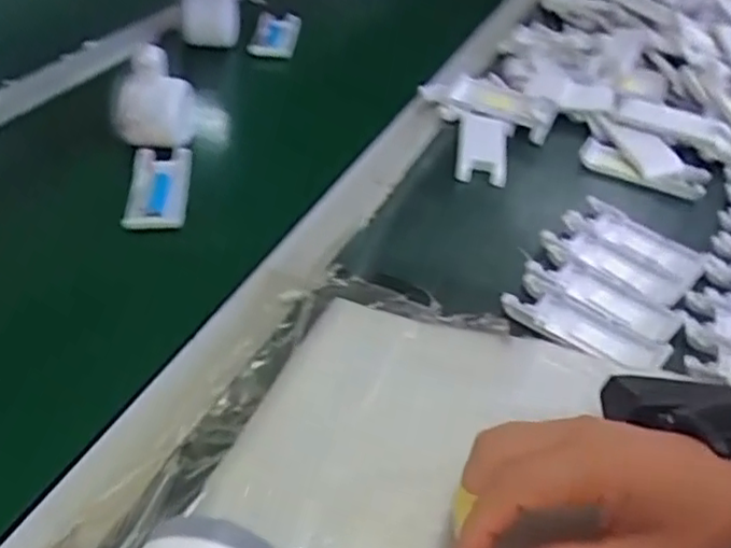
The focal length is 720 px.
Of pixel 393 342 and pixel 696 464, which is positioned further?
pixel 393 342

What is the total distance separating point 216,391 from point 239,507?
0.084 metres

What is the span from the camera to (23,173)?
65.0 cm

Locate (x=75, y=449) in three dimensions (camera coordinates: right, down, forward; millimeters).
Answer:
(-302, 183, 749)

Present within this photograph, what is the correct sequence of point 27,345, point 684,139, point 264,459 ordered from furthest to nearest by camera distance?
1. point 27,345
2. point 684,139
3. point 264,459

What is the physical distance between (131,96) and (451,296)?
1.014 ft

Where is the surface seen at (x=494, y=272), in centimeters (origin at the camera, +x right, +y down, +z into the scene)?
(9.5, -0.1, 52.8)

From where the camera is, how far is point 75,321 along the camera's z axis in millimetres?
710

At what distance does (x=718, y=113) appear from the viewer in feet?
2.178

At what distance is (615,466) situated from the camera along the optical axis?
0.311 meters

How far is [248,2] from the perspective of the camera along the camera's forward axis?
0.804m

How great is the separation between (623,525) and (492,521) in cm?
5.5

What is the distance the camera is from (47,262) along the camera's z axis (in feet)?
2.254

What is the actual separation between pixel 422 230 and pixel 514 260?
2.85 inches

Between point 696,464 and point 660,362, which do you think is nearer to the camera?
point 696,464

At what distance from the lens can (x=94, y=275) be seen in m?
0.687

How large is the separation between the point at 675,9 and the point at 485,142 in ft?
1.013

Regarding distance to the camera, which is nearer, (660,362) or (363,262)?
(660,362)

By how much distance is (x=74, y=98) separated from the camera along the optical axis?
1.965 ft

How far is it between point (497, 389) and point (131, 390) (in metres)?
0.441

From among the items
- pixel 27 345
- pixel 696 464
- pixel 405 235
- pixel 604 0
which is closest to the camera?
pixel 696 464

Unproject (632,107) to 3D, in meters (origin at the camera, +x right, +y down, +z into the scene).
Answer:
(0.251, -0.157, 0.675)

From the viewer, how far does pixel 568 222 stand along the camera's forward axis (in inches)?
21.82
